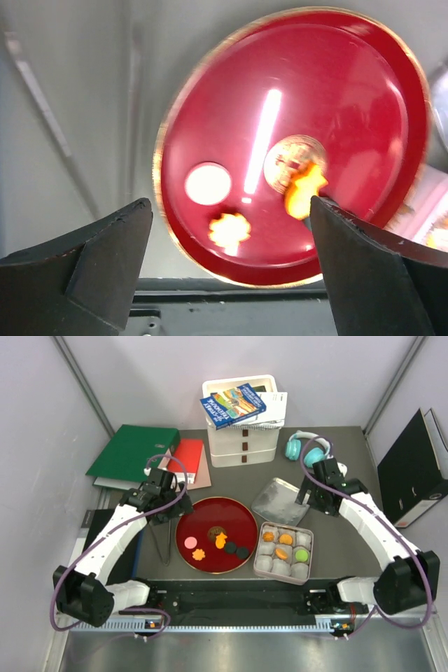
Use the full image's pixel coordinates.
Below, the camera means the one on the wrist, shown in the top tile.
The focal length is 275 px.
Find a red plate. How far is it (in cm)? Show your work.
Location: (364, 92)
Opposite edges: (173, 240), (408, 48)
Apparent size = sqrt((408 - 173)**2 + (240 - 48)**2) = 303 px
Real size ~ 29.2 cm
Distance from the camera = focal length * real size / apparent size = 275 * 29.2 / 303 = 26.5 cm
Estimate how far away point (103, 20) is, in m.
0.21
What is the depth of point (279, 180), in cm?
30.4
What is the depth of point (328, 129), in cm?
29.6
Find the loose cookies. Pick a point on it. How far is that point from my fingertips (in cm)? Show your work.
Where the fingertips would meet: pixel (229, 203), depth ~ 14.9 cm
Loose cookies: pixel (208, 183), depth ~ 27.8 cm
Forward = object depth - fingertip depth = 27.8 - 14.9 = 12.9 cm
Right of the fingertips ~ -2.1 cm
Down from the fingertips ~ -0.4 cm
Distance = sqrt(forward**2 + right**2 + down**2) = sqrt(12.9**2 + (-2.1)**2 + (-0.4)**2) = 13.1 cm
